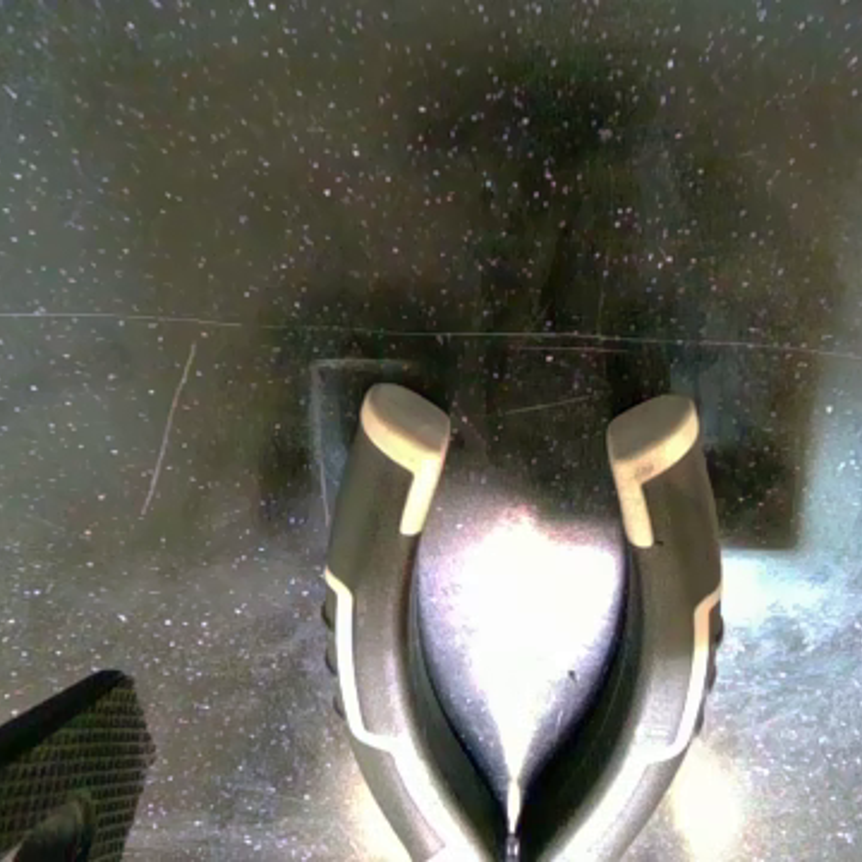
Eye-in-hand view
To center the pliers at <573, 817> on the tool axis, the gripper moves 0.010 meters to the right and 0.034 meters down.
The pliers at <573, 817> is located 0.037 meters from the end effector's fingertips.
